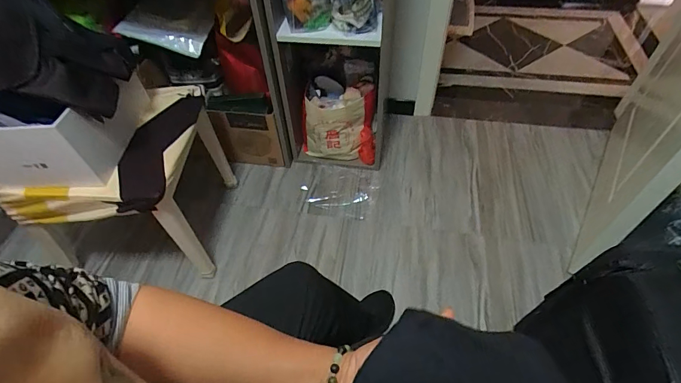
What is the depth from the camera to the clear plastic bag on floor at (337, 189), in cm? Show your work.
Opposite edges: (304, 190), (379, 190)
True size across the view: about 27.5 cm
Size in pixels = 379 - 304 = 75 px
Focal length: about 370 px
Distance = focal length * true size / size in pixels = 370 * 27.5 / 75 = 135.7 cm
